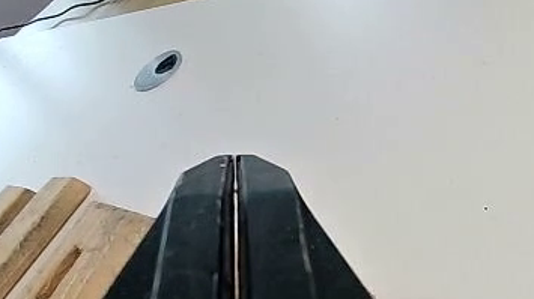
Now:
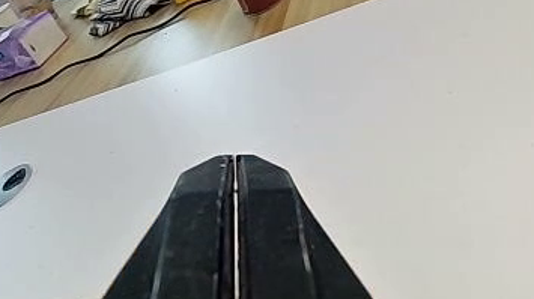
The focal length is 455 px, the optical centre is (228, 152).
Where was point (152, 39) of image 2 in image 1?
out of view
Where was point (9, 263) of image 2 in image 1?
[156, 144]
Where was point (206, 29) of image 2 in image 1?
out of view
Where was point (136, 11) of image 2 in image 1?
out of view
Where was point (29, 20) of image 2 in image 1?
out of view
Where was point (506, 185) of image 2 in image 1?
out of view
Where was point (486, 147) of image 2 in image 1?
out of view
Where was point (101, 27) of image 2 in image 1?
out of view
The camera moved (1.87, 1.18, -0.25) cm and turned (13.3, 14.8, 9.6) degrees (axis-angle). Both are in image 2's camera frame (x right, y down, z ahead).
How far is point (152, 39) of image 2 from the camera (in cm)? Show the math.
In image 1: out of view, so can't triangulate
Estimated depth ≈ 62.7 cm
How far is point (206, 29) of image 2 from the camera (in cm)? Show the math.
In image 1: out of view, so can't triangulate
Estimated depth ≈ 56.4 cm
